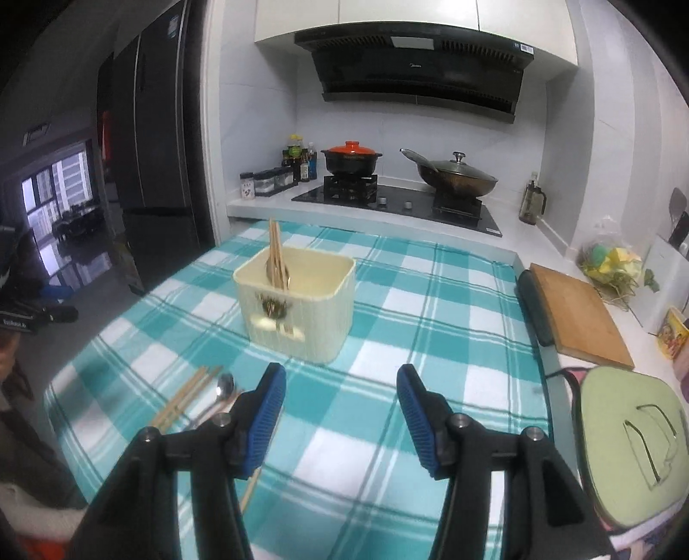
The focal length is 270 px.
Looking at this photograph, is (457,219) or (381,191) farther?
(381,191)

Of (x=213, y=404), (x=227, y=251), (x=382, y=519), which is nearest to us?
(x=382, y=519)

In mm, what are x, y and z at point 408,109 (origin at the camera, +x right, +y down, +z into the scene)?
(320, -878, 972)

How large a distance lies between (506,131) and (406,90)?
490 mm

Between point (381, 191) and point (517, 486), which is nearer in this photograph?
point (517, 486)

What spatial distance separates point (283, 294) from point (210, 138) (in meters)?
0.786

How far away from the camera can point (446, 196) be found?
2.872ft

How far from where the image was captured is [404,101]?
2.980 feet

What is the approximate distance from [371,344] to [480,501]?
0.389m

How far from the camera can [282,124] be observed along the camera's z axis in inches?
42.36

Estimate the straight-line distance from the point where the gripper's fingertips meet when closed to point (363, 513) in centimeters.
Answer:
21.3

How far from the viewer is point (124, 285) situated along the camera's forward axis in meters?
1.892

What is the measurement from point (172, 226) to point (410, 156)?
105.3 cm

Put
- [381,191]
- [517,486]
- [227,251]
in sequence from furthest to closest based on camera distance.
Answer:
[381,191]
[227,251]
[517,486]

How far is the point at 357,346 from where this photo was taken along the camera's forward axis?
1.396 ft

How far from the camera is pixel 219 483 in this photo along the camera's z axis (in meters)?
0.050

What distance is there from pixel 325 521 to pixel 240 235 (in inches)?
31.57

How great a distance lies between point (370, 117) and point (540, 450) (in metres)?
1.365

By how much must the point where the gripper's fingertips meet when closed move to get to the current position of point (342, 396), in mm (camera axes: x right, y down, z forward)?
(3, 99, 216)

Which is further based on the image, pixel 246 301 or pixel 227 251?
pixel 227 251

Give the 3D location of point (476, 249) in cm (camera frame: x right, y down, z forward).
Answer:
(39.5, -14.0, 68.3)

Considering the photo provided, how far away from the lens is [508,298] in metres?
0.542

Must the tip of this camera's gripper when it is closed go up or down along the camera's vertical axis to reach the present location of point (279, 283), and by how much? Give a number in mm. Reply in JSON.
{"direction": "up", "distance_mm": 61}

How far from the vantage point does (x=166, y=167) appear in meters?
0.868

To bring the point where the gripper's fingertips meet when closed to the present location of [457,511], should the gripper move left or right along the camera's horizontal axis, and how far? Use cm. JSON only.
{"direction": "right", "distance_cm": 2.6}

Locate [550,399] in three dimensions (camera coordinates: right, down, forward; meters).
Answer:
(0.328, 0.159, 0.291)

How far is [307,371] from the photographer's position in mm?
382
